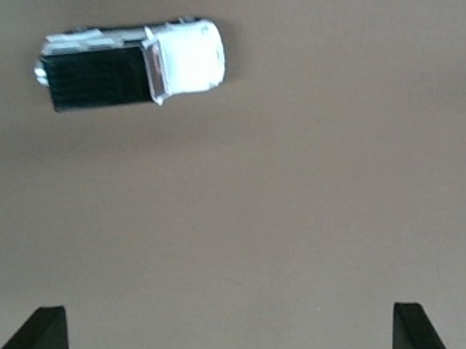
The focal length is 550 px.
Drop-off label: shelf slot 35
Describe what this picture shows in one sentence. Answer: A toy vehicle with a white front and a black rear lies on a plain beige-grey surface, with two dark gripper tips at the bottom corners.
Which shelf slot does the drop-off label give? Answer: The label gives shelf slot 35.
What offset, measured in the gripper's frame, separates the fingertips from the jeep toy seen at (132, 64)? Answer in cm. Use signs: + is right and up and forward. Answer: -8.5, 7.2, 22.6
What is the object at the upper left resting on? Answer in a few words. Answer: A plain beige-grey surface
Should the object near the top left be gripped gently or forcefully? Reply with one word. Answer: Gently
